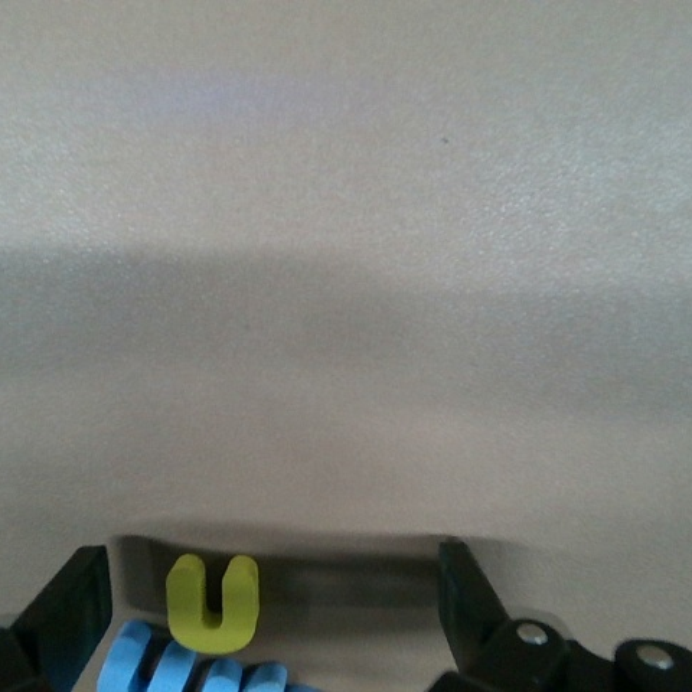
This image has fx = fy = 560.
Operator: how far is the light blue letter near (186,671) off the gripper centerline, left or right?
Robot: 0.9 inches to the left
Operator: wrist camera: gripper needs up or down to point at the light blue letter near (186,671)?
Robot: Down
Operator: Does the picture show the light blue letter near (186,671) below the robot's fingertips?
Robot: Yes
